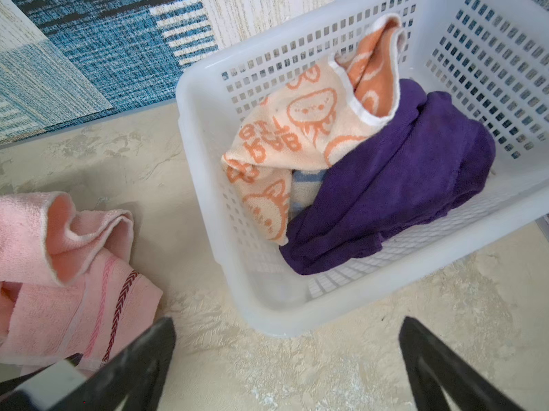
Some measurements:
> Which half, top or bottom, does the purple towel located at <418, 169> occupy after the frame is given a three-quarter turn anticlockwise?
(A) bottom
(B) top
(A)
> Is it false that the pink towel located at <34, 243> sits right of the photo's centre?
(A) no
(B) yes
(B)
